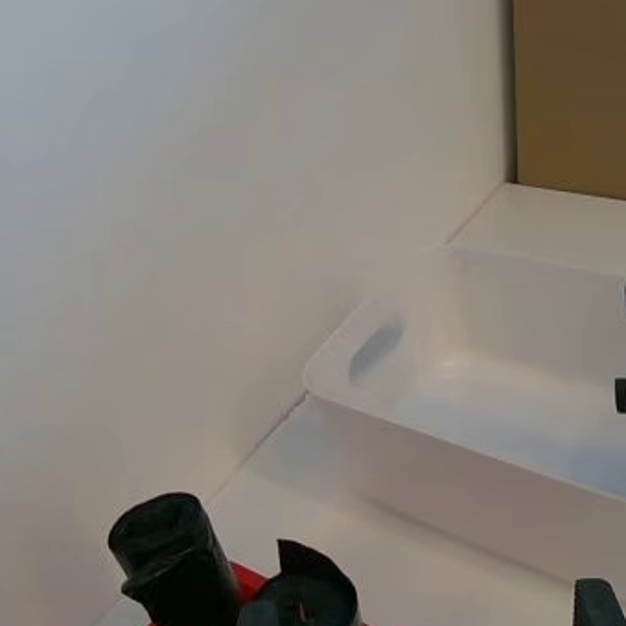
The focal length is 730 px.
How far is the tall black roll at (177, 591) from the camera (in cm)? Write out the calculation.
True span ≈ 4.4 cm
Edges: (146, 606), (230, 568)
Span in the image = √((230 - 146)² + (606 - 568)²) = 92 px
Depth = focal length · true span / span in the image = 730 · 4.4 / 92 = 34.9 cm
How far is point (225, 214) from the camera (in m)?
0.517
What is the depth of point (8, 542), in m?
0.430
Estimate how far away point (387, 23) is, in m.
0.625
